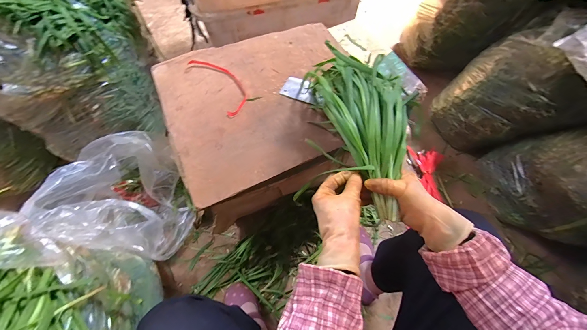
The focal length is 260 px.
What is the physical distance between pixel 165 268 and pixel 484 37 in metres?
1.326

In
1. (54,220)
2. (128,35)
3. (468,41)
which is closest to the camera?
(54,220)

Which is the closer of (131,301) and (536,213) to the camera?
(131,301)

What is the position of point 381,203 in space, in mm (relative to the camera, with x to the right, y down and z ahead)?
(145, 64, 430)

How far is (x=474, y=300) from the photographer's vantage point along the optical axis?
1.210 feet

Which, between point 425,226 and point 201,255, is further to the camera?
point 201,255

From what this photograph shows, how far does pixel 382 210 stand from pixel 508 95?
0.655 metres

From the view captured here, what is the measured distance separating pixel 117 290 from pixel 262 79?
58.5 cm

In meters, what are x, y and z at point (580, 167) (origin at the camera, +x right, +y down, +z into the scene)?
(0.685, 0.005, 0.624)

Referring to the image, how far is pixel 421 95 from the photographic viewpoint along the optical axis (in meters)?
0.700

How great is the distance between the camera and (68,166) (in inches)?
28.61

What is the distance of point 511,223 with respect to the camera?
2.783 ft

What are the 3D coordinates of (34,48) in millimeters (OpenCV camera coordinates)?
(-564, -255, 570)

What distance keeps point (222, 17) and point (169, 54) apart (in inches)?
20.87

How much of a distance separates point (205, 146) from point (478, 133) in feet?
2.947

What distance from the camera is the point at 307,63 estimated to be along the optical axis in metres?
0.725

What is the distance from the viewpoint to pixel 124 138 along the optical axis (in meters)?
0.767

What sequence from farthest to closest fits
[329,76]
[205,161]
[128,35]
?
[128,35] > [205,161] > [329,76]

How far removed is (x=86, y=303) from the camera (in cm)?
43.4

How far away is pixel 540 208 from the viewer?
74.9 cm

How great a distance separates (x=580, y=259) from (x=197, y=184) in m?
1.097

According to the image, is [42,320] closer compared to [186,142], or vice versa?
[42,320]

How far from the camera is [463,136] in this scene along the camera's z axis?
37.83 inches
